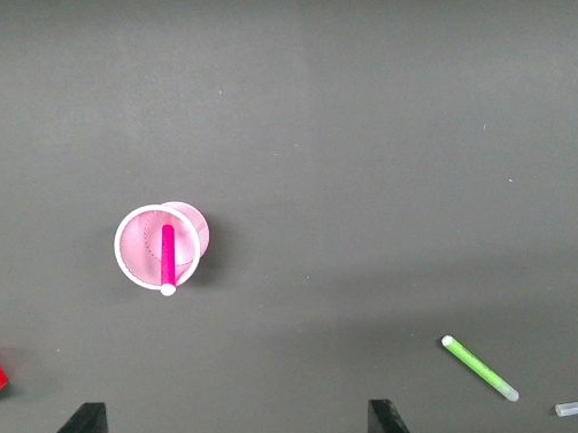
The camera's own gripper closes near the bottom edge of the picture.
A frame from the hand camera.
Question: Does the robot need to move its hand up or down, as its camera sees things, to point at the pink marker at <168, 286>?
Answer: up

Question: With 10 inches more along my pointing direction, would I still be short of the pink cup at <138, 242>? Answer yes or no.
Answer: Yes

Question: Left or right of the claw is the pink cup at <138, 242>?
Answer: left

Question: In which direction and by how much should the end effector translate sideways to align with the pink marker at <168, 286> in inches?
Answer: left 3.6

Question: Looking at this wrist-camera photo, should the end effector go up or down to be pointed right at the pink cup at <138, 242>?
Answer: up

